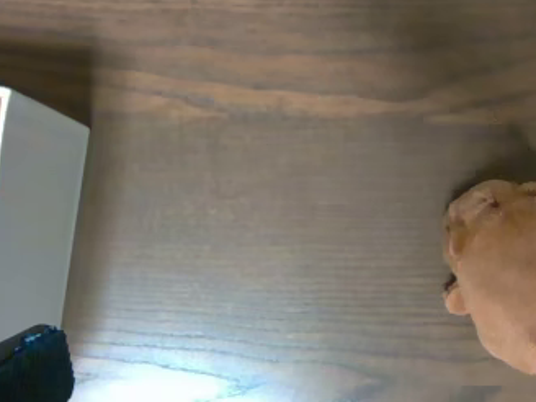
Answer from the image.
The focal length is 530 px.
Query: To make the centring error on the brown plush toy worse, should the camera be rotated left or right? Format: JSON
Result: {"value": "left"}
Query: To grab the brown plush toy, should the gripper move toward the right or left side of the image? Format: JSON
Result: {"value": "right"}
